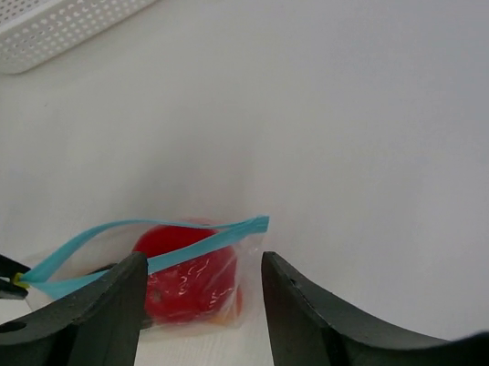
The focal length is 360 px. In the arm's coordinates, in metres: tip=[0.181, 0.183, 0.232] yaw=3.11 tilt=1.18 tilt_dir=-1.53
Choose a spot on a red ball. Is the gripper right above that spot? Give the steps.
Red ball: pixel (189, 291)
Going straight down, the gripper lands at: (228, 284)
Offset right in the image ≈ -0.026 m
Offset up in the image ≈ -0.006 m
Image right, in the arm's axes = (cos(yaw), sin(yaw)) = (cos(3.11), sin(3.11)) = (-1.000, 0.032)
Image up, in the arm's axes = (-sin(yaw), cos(yaw)) = (-0.032, -1.000)
Move = offset right * image right + offset up * image up = -0.026 * (-1.000, 0.032) + (-0.006) * (-0.032, -1.000) = (0.026, 0.005) m
New position = tip + move = (0.181, 0.183) + (0.026, 0.005) = (0.207, 0.188) m
Distance to move = sqrt(0.026^2 + 0.005^2) = 0.026 m
Lined up (within 0.02 m)? 0.026 >= 0.02, so no
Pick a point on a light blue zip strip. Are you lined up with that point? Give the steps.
Light blue zip strip: pixel (197, 249)
Going straight down, the gripper lands at: (228, 284)
Offset right in the image ≈ -0.018 m
Offset up in the image ≈ 0.020 m
Image right, in the arm's axes = (cos(yaw), sin(yaw)) = (cos(3.11), sin(3.11)) = (-1.000, 0.032)
Image up, in the arm's axes = (-sin(yaw), cos(yaw)) = (-0.032, -1.000)
Move = offset right * image right + offset up * image up = -0.018 * (-1.000, 0.032) + 0.020 * (-0.032, -1.000) = (0.017, -0.021) m
New position = tip + move = (0.181, 0.183) + (0.017, -0.021) = (0.198, 0.162) m
Distance to move = sqrt(0.017^2 + (-0.021)^2) = 0.027 m
Lined up (within 0.02 m)? 0.027 >= 0.02, so no
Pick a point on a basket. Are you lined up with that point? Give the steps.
Basket: pixel (13, 29)
Going straight down, the gripper lands at: (228, 284)
Offset right in the image ≈ -0.235 m
Offset up in the image ≈ 0.275 m
Image right, in the arm's axes = (cos(yaw), sin(yaw)) = (cos(3.11), sin(3.11)) = (-1.000, 0.032)
Image up, in the arm's axes = (-sin(yaw), cos(yaw)) = (-0.032, -1.000)
Move = offset right * image right + offset up * image up = -0.235 * (-1.000, 0.032) + 0.275 * (-0.032, -1.000) = (0.226, -0.283) m
New position = tip + move = (0.181, 0.183) + (0.226, -0.283) = (0.407, -0.100) m
Distance to move = sqrt(0.226^2 + (-0.283)^2) = 0.362 m
Lined up (within 0.02 m)? 0.362 >= 0.02, so no
